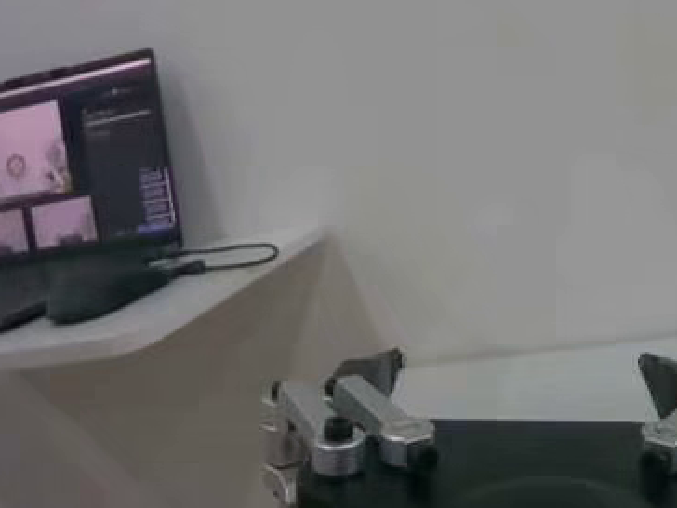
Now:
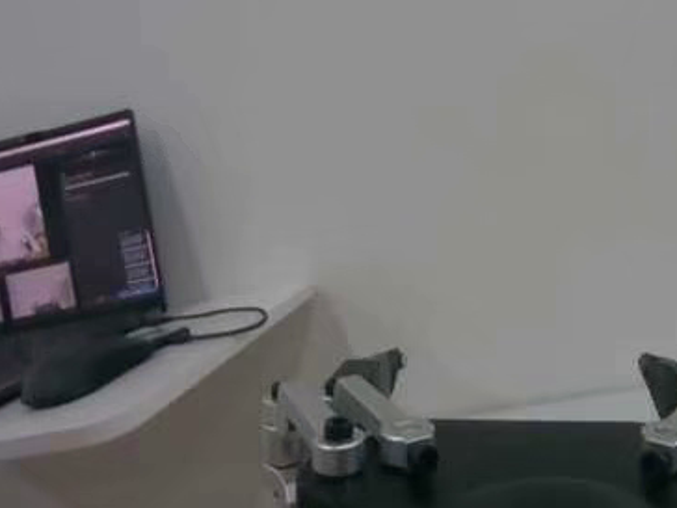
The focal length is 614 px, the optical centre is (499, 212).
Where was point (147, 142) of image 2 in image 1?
[167, 81]
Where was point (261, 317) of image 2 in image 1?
[272, 252]
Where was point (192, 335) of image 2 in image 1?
[206, 267]
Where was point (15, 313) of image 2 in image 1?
[40, 243]
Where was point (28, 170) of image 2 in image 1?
[52, 105]
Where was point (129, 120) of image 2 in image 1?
[149, 59]
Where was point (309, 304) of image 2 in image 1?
[321, 245]
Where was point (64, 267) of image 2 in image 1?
[86, 201]
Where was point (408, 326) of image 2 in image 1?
[415, 272]
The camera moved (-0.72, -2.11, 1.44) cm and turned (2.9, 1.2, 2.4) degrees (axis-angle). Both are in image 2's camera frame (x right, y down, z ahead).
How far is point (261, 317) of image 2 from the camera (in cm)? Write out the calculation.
In image 1: (272, 252)
Lens distortion: small
With the camera's turn undone = (272, 252) rotated by (-2.9, -1.2, -2.4) degrees = (259, 294)
Disparity in y = 294 − 317 = -23 px
Pixels from centre = 294 − 212 = 82 px
Depth = (focal length × move down − pixels from centre × move ahead) / disparity = (614 × (-2.11) − 82 × 1.44) / (-23) = (-1295.54 − 118.08) / (-23) = -1413.62 / (-23) = 61.5 cm
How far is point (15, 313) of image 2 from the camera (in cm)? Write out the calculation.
In image 1: (40, 243)
Lens distortion: too large to triangulate
Estimated depth ≈ 75.9 cm
